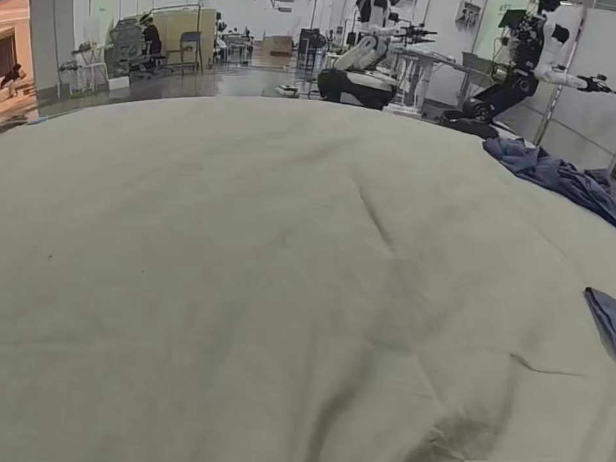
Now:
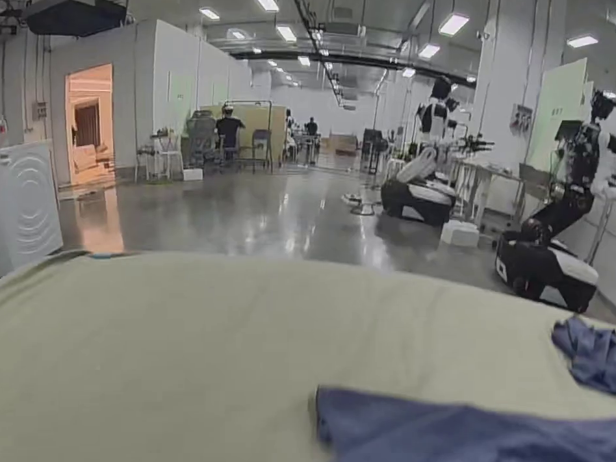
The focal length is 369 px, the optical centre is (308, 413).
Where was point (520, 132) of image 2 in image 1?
[466, 27]
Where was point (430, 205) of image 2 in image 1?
[369, 90]
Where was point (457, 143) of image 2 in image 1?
[398, 32]
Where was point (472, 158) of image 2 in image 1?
[413, 47]
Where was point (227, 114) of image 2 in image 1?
[152, 20]
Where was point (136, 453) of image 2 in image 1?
[84, 181]
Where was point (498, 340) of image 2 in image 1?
[429, 138]
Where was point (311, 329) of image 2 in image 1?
[247, 120]
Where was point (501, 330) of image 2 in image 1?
[432, 135]
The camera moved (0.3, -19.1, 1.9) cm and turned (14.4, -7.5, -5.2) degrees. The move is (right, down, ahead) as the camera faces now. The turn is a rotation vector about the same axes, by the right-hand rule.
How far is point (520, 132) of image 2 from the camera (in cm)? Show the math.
In image 1: (466, 27)
Lens distortion: too large to triangulate
Depth by eye ≈ 373.6 cm
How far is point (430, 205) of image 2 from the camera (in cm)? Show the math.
In image 1: (369, 90)
Lens distortion: too large to triangulate
Depth by eye ≈ 315.4 cm
